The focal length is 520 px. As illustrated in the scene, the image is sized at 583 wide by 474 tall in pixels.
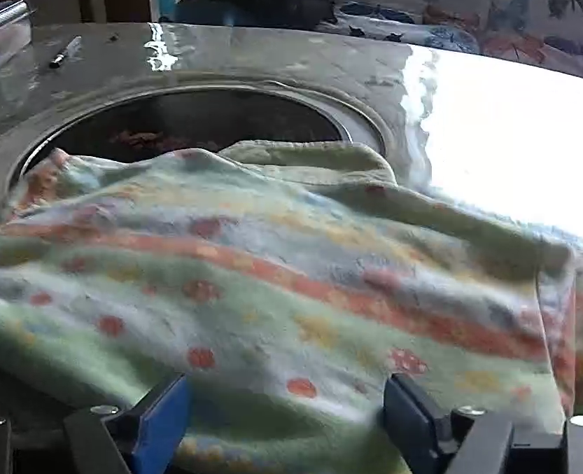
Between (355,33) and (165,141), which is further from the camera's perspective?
(355,33)

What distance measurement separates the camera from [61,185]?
282mm

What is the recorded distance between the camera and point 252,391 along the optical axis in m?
0.16

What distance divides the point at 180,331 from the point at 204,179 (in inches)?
4.34

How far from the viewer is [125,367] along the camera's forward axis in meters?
0.17

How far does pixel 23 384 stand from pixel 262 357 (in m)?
0.10

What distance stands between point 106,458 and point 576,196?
31.5 cm

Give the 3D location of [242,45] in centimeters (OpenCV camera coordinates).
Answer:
(-5.6, -22.2, 57.3)

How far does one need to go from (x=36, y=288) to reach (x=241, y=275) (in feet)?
0.28

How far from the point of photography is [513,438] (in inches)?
3.42

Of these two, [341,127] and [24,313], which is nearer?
[24,313]

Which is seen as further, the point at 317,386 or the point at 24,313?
the point at 24,313

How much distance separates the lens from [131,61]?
54.2 centimetres

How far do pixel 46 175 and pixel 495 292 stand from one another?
24.9 centimetres

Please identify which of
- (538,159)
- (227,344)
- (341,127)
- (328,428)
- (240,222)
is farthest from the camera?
(341,127)

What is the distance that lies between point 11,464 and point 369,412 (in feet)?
0.36

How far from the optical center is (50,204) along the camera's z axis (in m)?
0.26

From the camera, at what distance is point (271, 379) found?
161 millimetres

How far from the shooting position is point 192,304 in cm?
18.8

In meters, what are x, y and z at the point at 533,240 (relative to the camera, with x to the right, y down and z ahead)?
(0.111, 0.001, 0.221)

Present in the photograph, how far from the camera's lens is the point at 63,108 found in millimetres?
432

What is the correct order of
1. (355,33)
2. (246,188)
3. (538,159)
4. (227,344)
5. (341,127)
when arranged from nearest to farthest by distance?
1. (227,344)
2. (246,188)
3. (538,159)
4. (341,127)
5. (355,33)

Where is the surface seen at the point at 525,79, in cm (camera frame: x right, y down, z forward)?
(24.9, -17.0, 49.8)
